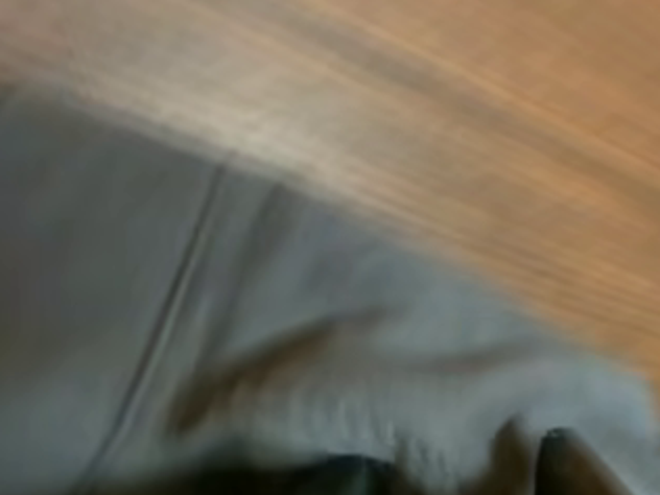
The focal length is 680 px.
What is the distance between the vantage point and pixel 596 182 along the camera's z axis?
241 mm

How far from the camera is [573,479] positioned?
72 millimetres

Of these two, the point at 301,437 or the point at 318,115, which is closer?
the point at 301,437

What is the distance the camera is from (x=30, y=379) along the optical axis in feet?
0.53

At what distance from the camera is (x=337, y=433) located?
7.08 inches

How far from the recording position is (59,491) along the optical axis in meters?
0.17

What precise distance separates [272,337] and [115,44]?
0.271 ft

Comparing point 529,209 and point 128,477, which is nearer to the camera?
point 128,477

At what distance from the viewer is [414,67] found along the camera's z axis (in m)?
0.21

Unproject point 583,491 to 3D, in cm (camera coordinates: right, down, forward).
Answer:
(2.7, 2.6, 6.9)

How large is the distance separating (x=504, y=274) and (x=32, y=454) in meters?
0.14

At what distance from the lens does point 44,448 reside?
6.44 inches

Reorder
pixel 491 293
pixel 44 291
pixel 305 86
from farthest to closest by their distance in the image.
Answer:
pixel 491 293 > pixel 305 86 > pixel 44 291

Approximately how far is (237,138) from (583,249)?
13.0 cm

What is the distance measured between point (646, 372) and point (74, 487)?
19.6cm

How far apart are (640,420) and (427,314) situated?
10.5 cm

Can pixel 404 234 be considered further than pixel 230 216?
Yes

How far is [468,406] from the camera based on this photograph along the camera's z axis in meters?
0.20

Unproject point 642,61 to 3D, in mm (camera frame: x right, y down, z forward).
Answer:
(125, -75, 253)

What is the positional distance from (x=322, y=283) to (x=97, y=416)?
6.3 centimetres

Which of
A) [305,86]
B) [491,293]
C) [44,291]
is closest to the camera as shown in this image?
[44,291]

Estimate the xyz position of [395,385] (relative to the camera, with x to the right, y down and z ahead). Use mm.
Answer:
(19, 39, 194)

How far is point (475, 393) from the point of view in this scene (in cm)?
20.7
